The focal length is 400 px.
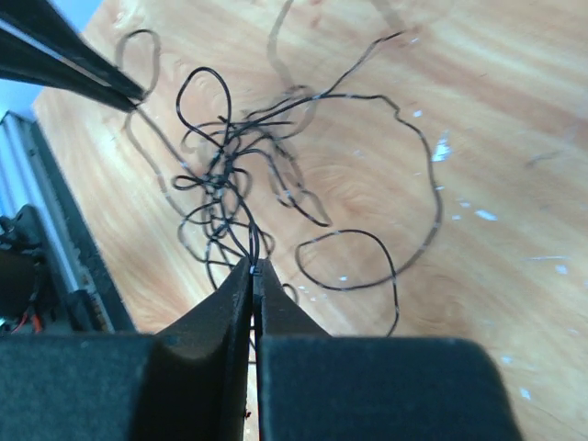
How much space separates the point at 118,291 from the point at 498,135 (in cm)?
28.5

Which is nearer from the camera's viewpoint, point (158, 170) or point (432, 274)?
point (432, 274)

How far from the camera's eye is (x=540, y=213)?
0.18 m

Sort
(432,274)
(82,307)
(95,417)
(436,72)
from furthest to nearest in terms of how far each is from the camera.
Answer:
(82,307) > (436,72) > (432,274) > (95,417)

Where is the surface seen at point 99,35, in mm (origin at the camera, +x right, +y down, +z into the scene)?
(-234, -223, 459)

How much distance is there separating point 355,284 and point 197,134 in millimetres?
183

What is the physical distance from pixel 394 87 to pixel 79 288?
31.1 centimetres

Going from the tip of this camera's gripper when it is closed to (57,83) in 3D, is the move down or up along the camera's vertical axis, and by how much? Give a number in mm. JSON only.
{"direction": "up", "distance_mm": 69}

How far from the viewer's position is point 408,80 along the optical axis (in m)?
0.24

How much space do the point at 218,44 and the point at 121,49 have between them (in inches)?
6.03

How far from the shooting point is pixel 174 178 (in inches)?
12.47

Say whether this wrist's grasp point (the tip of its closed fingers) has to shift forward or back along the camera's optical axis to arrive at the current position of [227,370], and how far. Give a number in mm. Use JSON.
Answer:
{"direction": "back", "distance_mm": 86}

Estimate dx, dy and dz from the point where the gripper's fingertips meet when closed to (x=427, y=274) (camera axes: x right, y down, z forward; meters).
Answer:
(0.081, 0.008, 0.053)

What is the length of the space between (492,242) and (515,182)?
0.102ft

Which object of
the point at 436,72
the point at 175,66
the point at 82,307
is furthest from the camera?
the point at 175,66

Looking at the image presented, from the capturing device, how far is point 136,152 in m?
0.35

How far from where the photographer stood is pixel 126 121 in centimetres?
37.6

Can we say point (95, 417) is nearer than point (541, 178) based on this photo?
Yes

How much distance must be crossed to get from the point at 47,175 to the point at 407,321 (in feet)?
1.44

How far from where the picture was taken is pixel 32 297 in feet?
1.12

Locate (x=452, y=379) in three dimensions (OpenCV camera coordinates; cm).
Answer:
(1.3, 1.3, 3.3)

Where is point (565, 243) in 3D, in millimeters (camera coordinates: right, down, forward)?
(118, 10, 177)

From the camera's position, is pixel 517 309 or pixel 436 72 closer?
pixel 517 309

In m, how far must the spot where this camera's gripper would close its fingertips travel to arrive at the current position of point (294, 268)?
0.09

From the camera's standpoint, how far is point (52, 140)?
0.44 m

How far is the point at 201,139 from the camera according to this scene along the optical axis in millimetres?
313

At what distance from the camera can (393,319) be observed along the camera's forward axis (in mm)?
203
